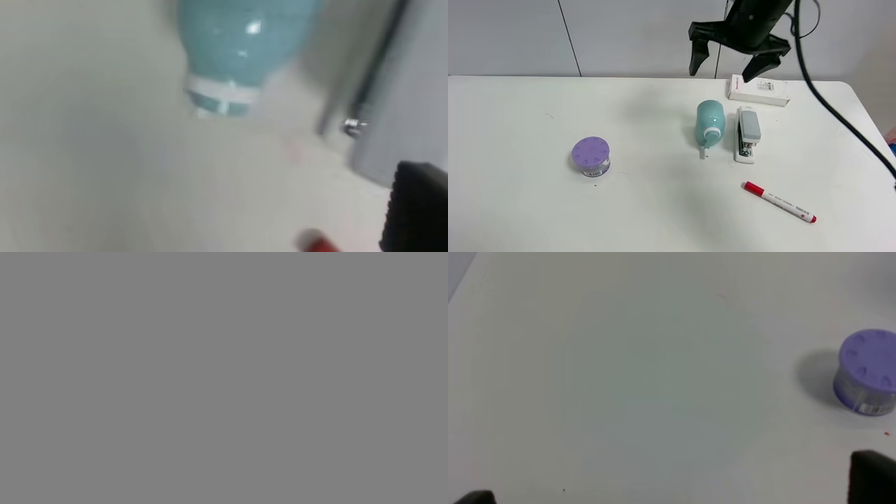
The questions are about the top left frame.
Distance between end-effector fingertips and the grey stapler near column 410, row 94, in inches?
5.9
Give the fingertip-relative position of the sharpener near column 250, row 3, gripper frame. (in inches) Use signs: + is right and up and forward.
1.7, 0.3, 4.4
